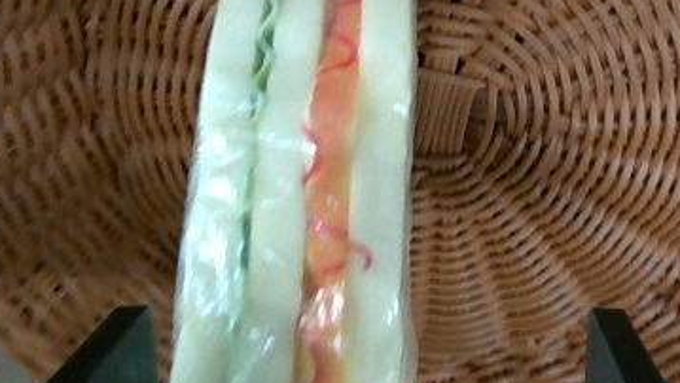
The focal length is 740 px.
<question>To reach the sandwich located at (304, 226), does the basket located at (671, 0) need to go left or right, judging by the image?</question>
<answer>left</answer>
<question>To reach the sandwich located at (304, 226), which vertical direction in the picture must the basket located at (671, 0) travel?</question>
<answer>down</answer>
